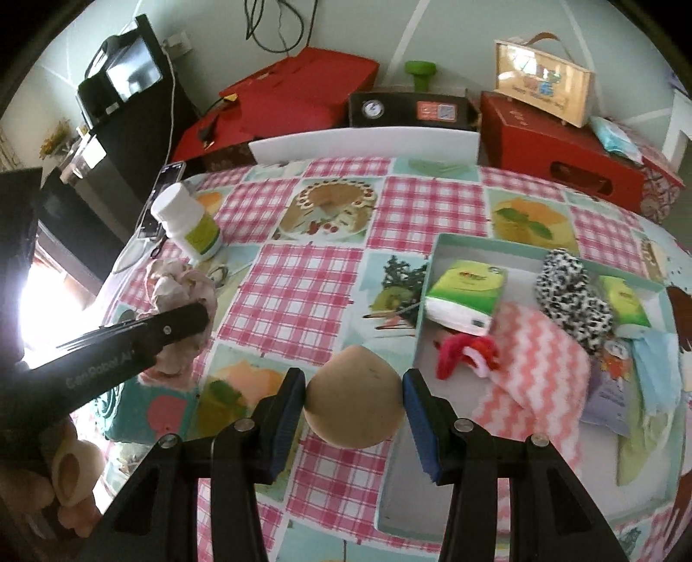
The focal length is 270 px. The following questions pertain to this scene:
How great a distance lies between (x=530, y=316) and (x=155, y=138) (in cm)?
84.1

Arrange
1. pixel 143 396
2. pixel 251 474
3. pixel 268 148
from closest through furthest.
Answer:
pixel 251 474 < pixel 143 396 < pixel 268 148

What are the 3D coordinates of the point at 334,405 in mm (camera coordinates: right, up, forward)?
(-7, -44, 111)

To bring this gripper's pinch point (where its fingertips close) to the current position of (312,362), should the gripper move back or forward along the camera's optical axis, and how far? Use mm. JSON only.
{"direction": "forward", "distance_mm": 83}

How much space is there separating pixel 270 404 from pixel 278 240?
0.784ft

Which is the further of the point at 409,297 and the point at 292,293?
the point at 292,293

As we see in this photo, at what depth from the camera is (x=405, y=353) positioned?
0.200 metres

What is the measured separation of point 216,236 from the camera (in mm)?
300

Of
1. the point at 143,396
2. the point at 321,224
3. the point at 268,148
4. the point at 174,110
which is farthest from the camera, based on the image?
the point at 174,110

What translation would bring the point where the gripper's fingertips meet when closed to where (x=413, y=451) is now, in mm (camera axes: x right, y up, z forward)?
(42, -64, 30)

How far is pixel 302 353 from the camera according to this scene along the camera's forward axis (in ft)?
0.713

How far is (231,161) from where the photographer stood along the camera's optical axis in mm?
598

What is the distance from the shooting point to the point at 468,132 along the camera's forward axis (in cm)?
29.8

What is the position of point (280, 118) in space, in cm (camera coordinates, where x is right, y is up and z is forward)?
(-12.0, 32.3, 36.4)

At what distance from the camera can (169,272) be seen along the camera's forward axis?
0.145 meters

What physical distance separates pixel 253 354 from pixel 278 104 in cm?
40.0

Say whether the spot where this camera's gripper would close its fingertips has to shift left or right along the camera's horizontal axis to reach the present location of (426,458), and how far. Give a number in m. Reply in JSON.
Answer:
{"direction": "right", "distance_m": 0.023}

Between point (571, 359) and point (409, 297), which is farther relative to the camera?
point (409, 297)

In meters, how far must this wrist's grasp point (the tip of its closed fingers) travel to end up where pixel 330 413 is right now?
0.024

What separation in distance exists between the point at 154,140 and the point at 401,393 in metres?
0.796

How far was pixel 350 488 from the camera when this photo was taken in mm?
157

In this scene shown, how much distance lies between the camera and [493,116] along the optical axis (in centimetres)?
34.1

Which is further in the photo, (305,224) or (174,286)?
(305,224)

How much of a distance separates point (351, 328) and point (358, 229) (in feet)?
0.374

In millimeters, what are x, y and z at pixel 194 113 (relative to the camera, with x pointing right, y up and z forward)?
(-474, 583, 545)

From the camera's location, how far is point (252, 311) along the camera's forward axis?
251mm

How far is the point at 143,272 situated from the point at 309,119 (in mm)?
367
